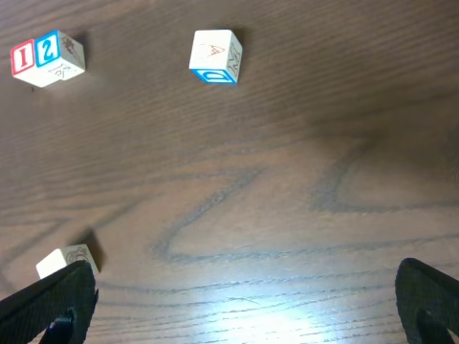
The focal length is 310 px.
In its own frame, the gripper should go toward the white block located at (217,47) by 2 cm to the left and 6 cm up.
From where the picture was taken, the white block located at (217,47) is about 23 cm away.
